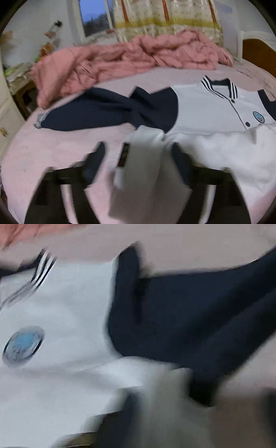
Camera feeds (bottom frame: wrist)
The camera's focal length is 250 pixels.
Is the spot at pixel (x=96, y=259) more distant from the camera than 20 cm? Yes.
How much deeper does the spot at pixel (x=268, y=342) sit in the image than the spot at pixel (x=128, y=403)? Report lengths in centimeters. Tell me briefly. 12.2 cm.
What's the range from the camera to the spot at pixel (x=223, y=226)? Report lengths in centimeters. Tell me briefly. 47.9 cm from the camera.
I'd like the distance from the camera to the spot at pixel (x=73, y=254). Report lengths in centimeters. Tell me briefly. 46.6 cm, roughly.
how far away is the spot at pixel (x=242, y=360) from the camera in this shot
Report lengths in centimeters. Tell me briefly. It's 21.4 cm away.
How far does the camera sit from the spot at pixel (x=144, y=339)? Report lengths in centimeters. Tell me briefly. Roughly 23.5 cm.
